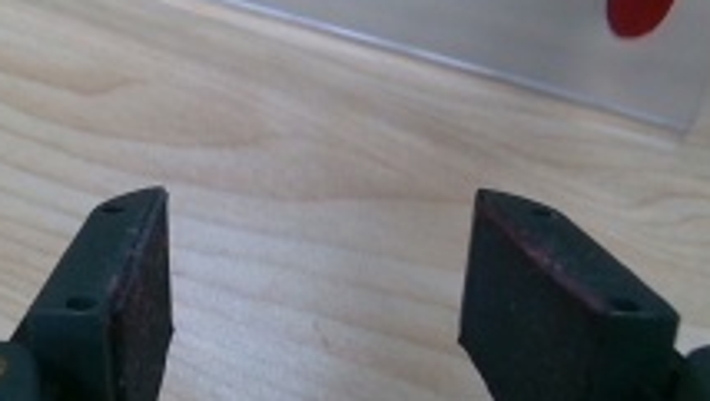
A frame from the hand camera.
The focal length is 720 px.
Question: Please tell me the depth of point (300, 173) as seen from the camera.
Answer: 192 mm

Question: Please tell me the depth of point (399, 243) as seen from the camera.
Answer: 177 mm

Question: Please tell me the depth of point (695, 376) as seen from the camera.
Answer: 71 mm

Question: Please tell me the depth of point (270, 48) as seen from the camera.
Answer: 228 mm

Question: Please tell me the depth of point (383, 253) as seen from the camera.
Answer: 175 mm

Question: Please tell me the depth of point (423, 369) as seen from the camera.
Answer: 155 mm

